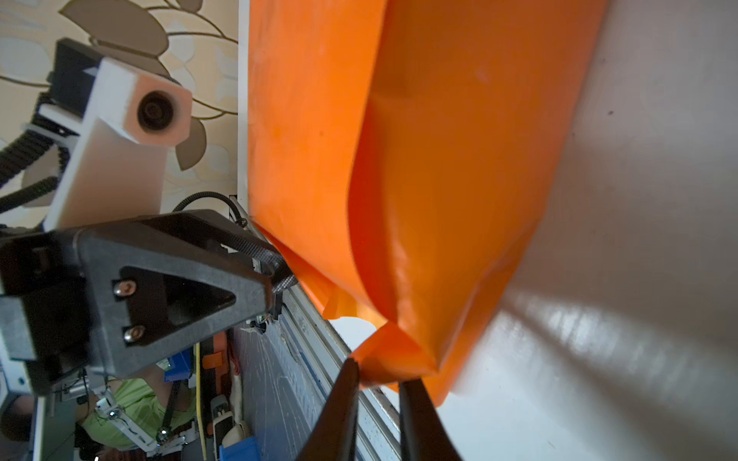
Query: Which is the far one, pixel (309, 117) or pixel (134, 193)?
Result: Pixel (134, 193).
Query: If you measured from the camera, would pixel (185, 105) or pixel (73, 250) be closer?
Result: Pixel (73, 250).
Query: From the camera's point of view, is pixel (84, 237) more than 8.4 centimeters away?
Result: Yes.
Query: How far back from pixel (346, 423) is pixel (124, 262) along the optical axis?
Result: Approx. 5.0 centimeters.
